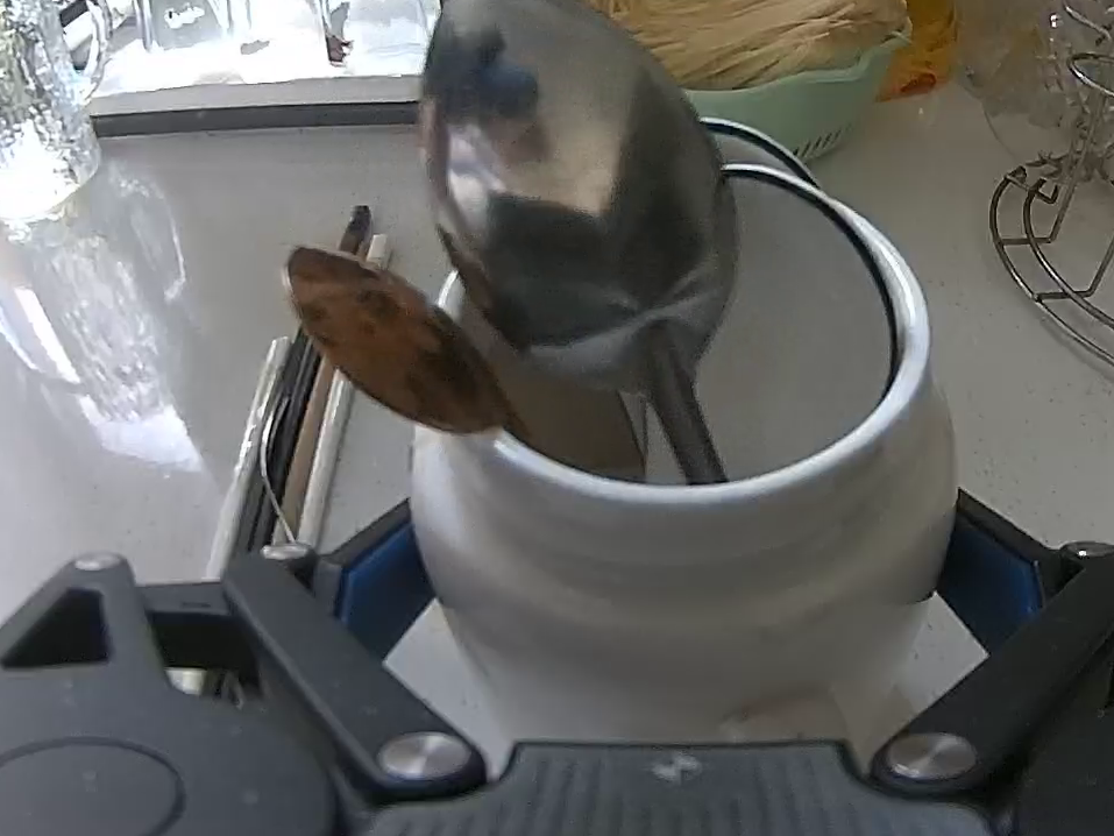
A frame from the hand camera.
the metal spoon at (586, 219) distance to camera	9 cm
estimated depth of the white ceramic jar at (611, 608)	9 cm
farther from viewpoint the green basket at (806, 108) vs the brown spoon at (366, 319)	the green basket
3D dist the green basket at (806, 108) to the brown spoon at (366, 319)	25 cm
